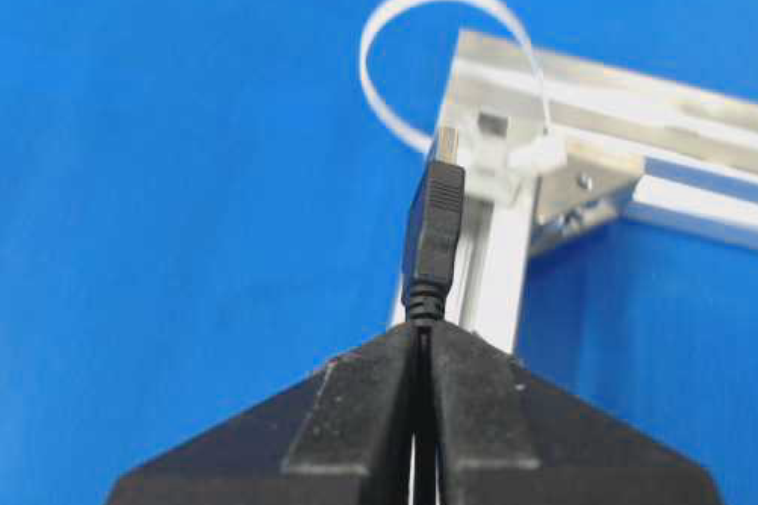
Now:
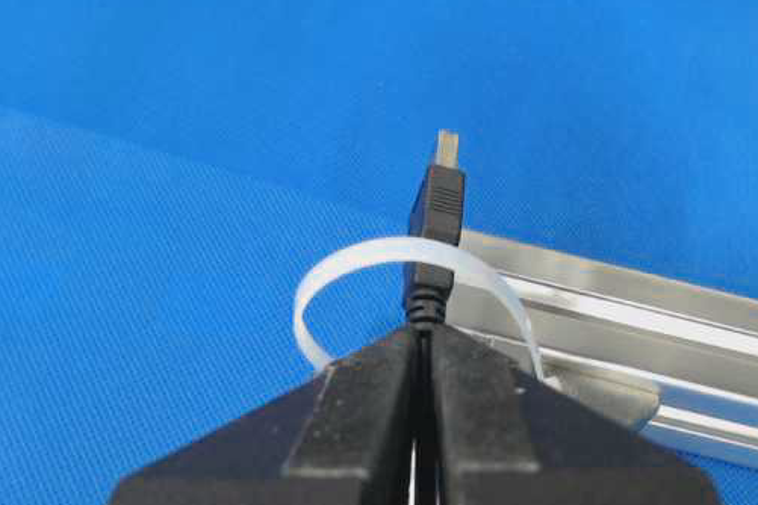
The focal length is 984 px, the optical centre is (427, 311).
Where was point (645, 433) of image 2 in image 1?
[633, 207]
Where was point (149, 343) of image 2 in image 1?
[230, 133]
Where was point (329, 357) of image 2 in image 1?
[384, 103]
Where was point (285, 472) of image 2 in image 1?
on the gripper
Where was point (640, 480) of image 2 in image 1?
on the gripper
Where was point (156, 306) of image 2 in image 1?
[234, 106]
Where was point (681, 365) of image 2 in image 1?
[662, 143]
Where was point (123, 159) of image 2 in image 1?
out of view
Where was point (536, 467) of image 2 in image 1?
on the gripper
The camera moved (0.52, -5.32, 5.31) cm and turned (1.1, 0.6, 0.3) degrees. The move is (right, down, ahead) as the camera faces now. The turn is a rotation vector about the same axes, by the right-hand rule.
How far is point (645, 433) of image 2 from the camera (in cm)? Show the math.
In image 1: (633, 207)
Lens distortion: small
With the camera's turn undone = (633, 207) rotated by (-1.1, -0.6, -0.3) degrees = (621, 225)
Disparity in y = 225 − 433 = -208 px
Pixels from centre = 225 − 311 = -86 px
Depth = (focal length × move down − pixels from centre × move ahead) / disparity = (984 × (-5.32) − (-86) × 5.31) / (-208) = (-5234.88 − (-456.66)) / (-208) = -4778.22 / (-208) = 23.0 cm
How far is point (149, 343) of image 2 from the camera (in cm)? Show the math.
In image 1: (230, 133)
Lens distortion: small
With the camera's turn undone = (230, 133) rotated by (-1.1, -0.6, -0.3) degrees = (219, 153)
Disparity in y = 153 − 343 = -190 px
Pixels from centre = 153 − 311 = -158 px
Depth = (focal length × move down − pixels from centre × move ahead) / disparity = (984 × (-5.32) − (-158) × 5.31) / (-190) = (-5234.88 − (-838.98)) / (-190) = -4395.9 / (-190) = 23.1 cm
